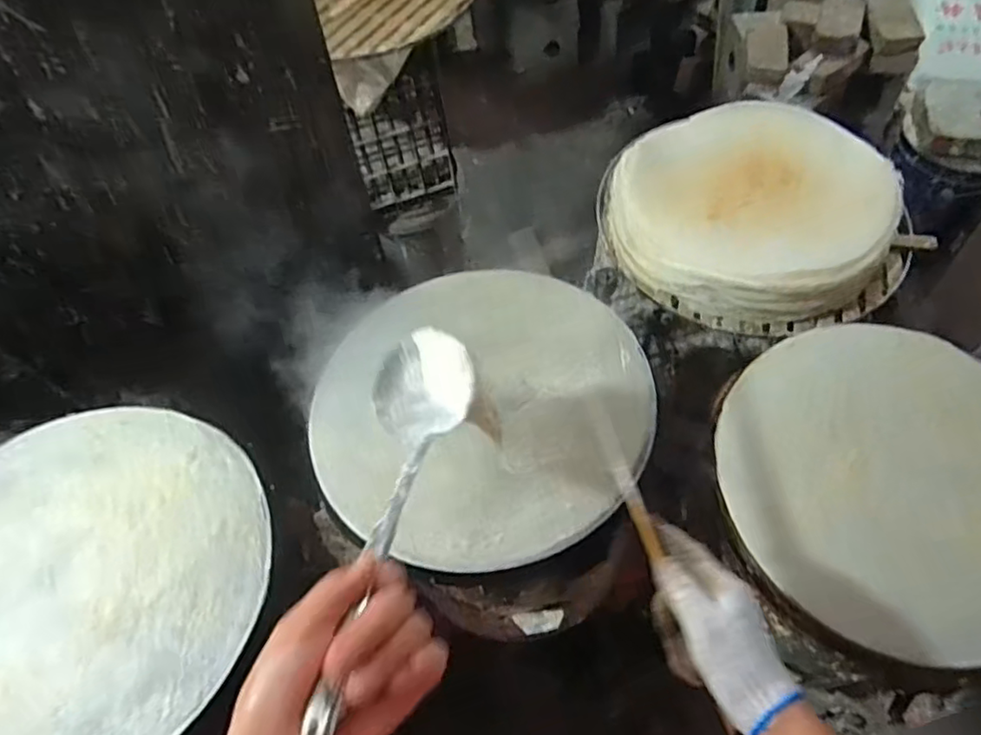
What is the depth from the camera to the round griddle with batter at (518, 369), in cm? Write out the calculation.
Edges: (308, 421), (656, 421)
True size parallel to the image plane ≈ 38.1 cm
Size in the image = 656 - 308 = 348 px
Focal length ≈ 630 px
Depth = focal length × true size / size in the image = 630 × 38.1 / 348 = 69.0 cm
